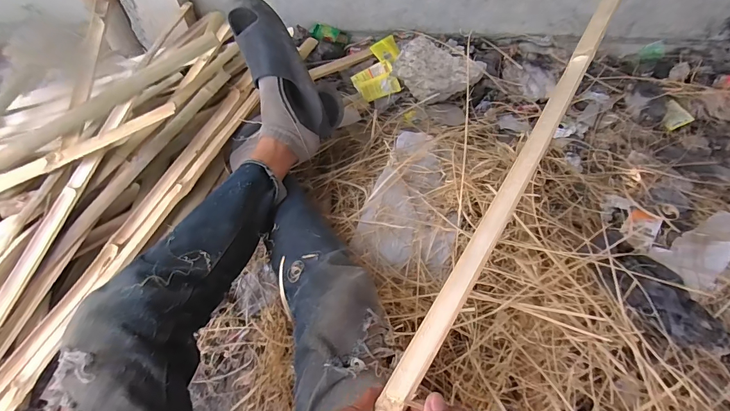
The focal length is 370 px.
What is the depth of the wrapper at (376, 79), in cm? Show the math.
Edges: (353, 86), (392, 67)
Actual size ≈ 12.4 cm
Size in the image = √((392 − 353)² + (86 − 67)²) = 43 px
Depth = focal length × actual size / size in the image = 370 × 12.4 / 43 = 106.7 cm
